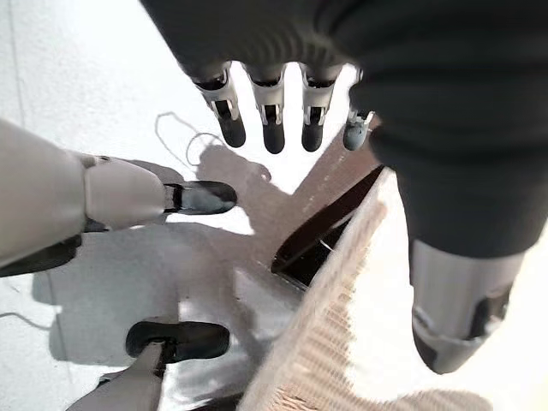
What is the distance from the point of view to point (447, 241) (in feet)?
0.22

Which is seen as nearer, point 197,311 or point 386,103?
point 386,103

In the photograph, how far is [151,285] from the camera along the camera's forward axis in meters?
0.53

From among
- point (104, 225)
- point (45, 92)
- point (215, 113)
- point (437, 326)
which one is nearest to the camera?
point (437, 326)

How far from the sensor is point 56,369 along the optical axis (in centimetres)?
51.0

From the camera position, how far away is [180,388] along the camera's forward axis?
0.55 meters

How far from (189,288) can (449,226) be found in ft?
1.80

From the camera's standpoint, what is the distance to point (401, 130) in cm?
6.1

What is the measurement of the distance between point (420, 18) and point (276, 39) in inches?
1.42

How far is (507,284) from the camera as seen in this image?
0.220 feet

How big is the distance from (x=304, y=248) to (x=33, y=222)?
34.7 cm

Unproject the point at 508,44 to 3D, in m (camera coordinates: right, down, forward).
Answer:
(0.037, -0.029, 0.043)

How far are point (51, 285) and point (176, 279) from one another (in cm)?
22.2

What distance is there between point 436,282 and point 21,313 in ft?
2.26

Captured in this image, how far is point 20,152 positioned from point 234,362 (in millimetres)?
535

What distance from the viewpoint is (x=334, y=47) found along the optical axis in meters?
0.07

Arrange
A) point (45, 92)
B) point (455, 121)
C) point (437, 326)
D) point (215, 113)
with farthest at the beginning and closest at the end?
point (45, 92) > point (215, 113) > point (437, 326) > point (455, 121)

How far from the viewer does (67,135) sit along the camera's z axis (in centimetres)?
48.1

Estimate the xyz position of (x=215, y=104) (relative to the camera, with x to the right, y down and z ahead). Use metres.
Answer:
(-0.033, -0.060, 0.138)

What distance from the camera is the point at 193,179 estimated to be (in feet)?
1.77

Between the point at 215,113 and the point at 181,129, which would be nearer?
the point at 215,113

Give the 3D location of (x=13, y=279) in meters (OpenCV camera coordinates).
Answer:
(-0.488, 0.108, 0.489)

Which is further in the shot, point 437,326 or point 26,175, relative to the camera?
point 26,175
